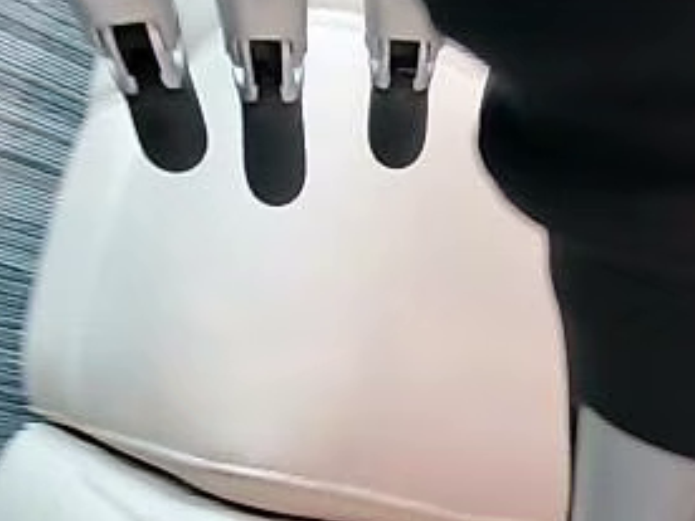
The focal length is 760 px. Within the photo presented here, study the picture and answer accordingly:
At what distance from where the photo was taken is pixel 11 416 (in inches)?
22.78

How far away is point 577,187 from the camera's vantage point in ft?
0.18

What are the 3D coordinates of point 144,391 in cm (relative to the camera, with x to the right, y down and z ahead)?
(-8.1, 5.3, 30.5)

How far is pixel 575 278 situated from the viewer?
0.06 m

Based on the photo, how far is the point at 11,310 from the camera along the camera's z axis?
1.919ft

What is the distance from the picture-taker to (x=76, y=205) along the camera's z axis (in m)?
0.42

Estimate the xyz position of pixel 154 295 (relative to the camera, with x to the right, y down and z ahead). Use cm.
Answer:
(-7.8, 1.5, 31.3)

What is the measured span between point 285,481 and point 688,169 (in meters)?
0.23

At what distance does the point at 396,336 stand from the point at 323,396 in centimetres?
3.4

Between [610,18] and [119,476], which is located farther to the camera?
[119,476]

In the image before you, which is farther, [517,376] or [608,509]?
[517,376]

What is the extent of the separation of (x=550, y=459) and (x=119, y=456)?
0.18 m

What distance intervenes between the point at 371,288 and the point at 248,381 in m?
0.06

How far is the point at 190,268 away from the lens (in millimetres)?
301

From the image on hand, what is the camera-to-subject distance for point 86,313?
364mm

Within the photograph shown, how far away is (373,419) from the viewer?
0.27 metres

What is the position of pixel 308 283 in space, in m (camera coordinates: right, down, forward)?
(-0.014, 0.008, 0.276)

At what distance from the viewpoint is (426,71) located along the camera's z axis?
165mm

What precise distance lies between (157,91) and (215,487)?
0.16 m

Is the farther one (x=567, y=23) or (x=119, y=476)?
(x=119, y=476)
